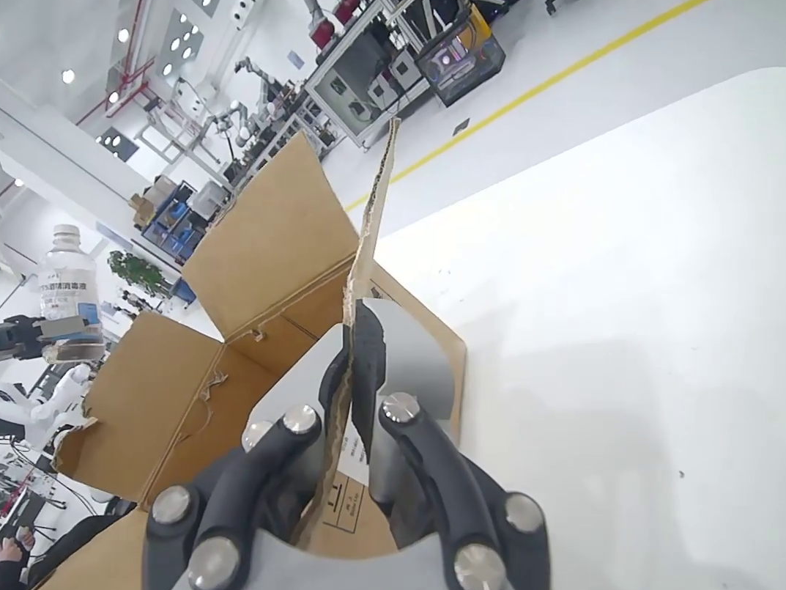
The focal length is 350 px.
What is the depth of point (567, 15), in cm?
198.9
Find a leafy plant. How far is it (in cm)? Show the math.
Location: (142, 275)
Endpoints: (109, 256), (169, 289)
Span in pixels = sqrt((169 - 109)**2 + (289 - 256)**2) = 68 px
Real span ~ 116.7 cm
Depth = focal length * real span / span in pixels = 350 * 116.7 / 68 = 600.7 cm
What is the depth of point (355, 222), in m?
2.676
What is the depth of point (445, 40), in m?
2.299
